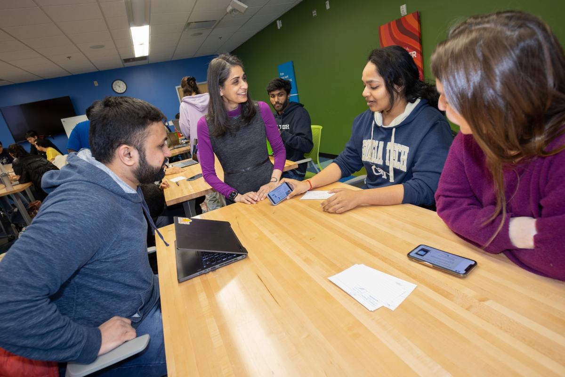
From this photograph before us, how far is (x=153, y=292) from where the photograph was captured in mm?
1205

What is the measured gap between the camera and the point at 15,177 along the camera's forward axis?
194 inches

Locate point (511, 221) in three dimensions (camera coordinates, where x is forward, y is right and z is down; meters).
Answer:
(0.80, 0.63, 0.09)

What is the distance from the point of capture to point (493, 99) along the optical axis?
64cm

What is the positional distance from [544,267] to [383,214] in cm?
56

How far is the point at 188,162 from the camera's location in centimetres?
348

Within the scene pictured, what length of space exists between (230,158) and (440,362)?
1.64 meters

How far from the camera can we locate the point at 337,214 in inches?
51.6

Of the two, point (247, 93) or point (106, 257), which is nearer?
point (106, 257)

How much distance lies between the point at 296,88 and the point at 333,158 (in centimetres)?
182

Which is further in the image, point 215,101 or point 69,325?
point 215,101

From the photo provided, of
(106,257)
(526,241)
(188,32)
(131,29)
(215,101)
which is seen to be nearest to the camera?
(526,241)

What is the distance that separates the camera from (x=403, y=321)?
27.3 inches

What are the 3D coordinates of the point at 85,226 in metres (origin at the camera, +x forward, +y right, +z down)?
(0.80, -0.54, 0.11)

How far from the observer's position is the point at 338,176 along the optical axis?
1.77 m

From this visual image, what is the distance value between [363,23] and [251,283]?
14.9 feet

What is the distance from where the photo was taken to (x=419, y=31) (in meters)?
3.56

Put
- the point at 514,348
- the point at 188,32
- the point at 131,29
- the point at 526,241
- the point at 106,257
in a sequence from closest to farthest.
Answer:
the point at 514,348 → the point at 526,241 → the point at 106,257 → the point at 131,29 → the point at 188,32

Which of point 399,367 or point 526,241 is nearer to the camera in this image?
point 399,367

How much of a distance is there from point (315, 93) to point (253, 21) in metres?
2.10

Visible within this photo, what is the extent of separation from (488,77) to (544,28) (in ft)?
0.50

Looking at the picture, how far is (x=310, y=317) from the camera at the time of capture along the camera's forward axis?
29.7 inches

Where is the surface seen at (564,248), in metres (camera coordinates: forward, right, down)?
(0.68, 0.65, 0.14)
